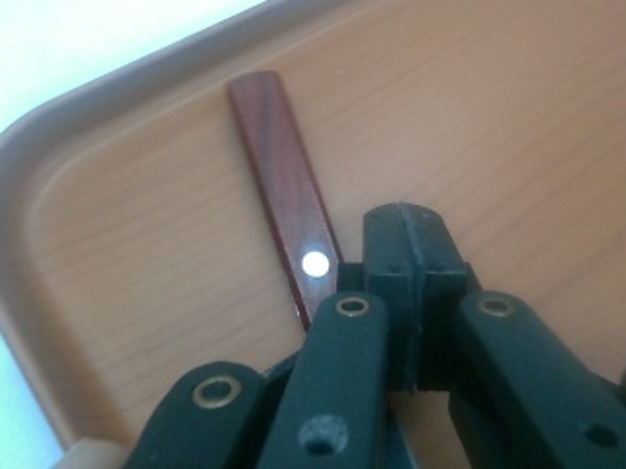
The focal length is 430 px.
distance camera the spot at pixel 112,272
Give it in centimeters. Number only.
11.3
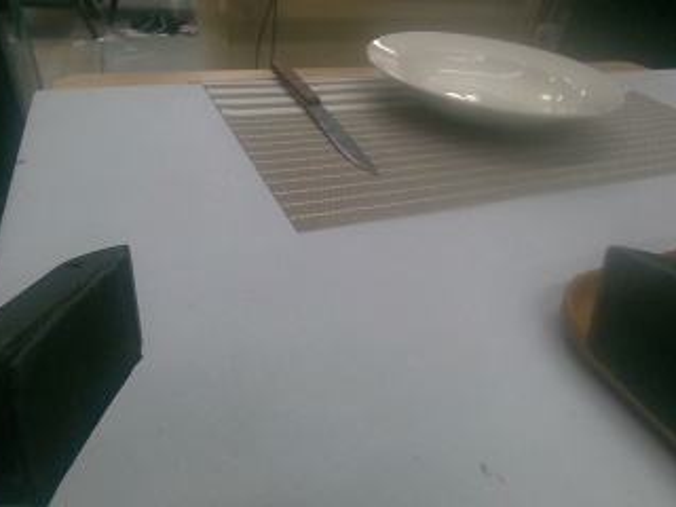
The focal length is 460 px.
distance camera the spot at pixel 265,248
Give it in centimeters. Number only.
22.3
